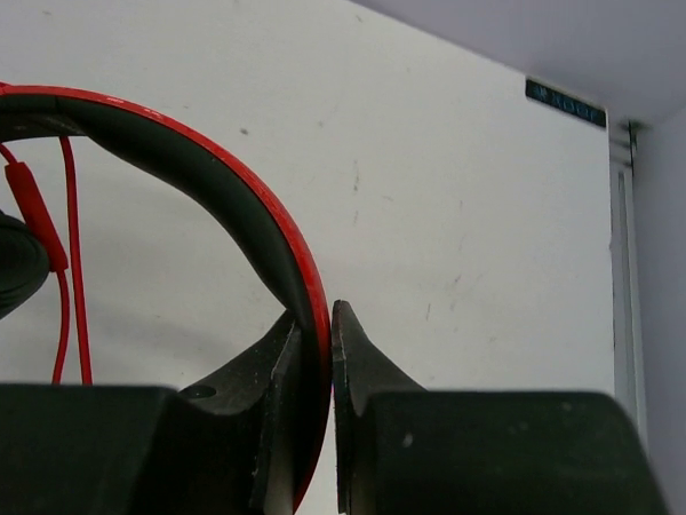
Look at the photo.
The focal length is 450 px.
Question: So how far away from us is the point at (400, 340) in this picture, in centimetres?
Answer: It's roughly 37 centimetres from the lens.

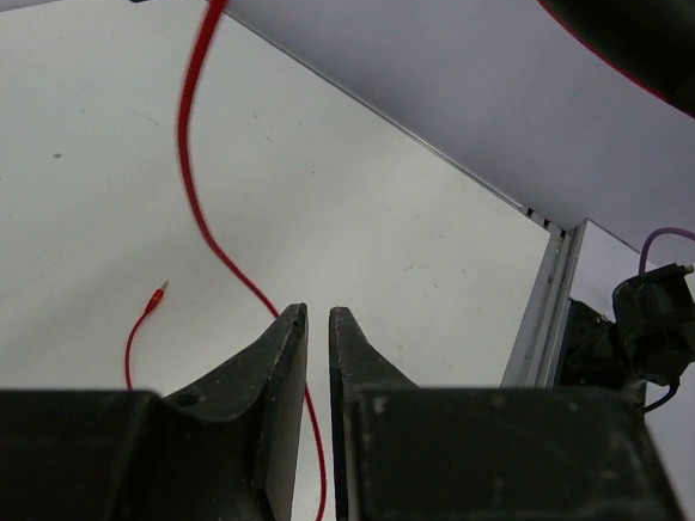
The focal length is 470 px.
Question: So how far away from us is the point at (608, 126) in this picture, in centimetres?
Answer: It's roughly 64 centimetres from the lens.

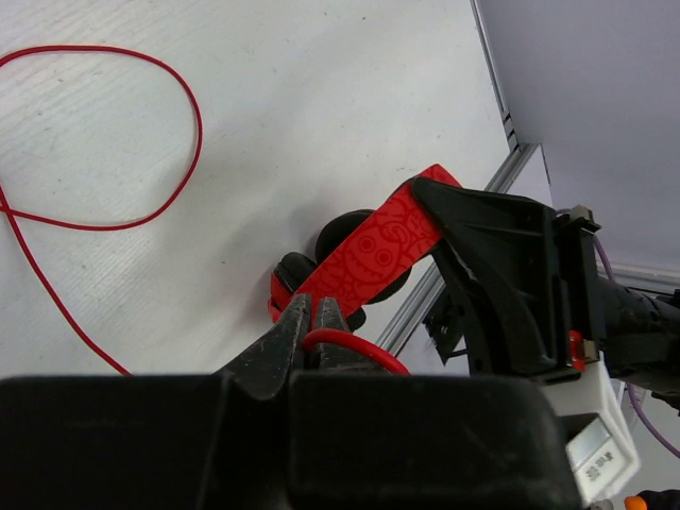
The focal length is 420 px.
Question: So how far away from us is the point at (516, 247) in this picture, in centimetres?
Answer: It's roughly 24 centimetres from the lens.

